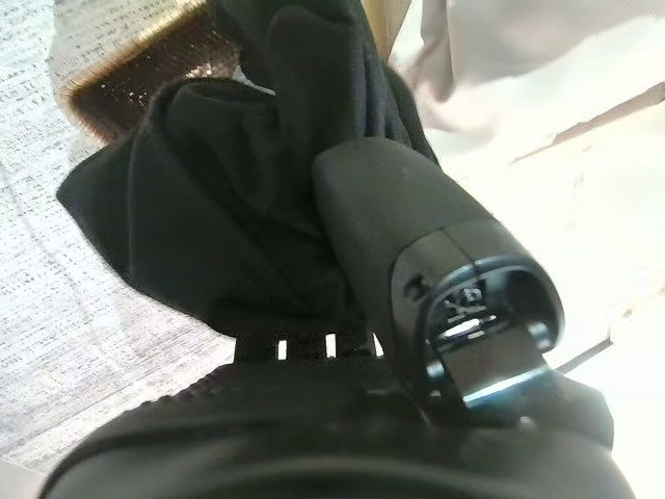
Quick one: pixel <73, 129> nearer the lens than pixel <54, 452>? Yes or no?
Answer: Yes
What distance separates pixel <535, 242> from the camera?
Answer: 145.1 cm
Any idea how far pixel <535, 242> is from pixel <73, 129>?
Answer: 166.5 cm
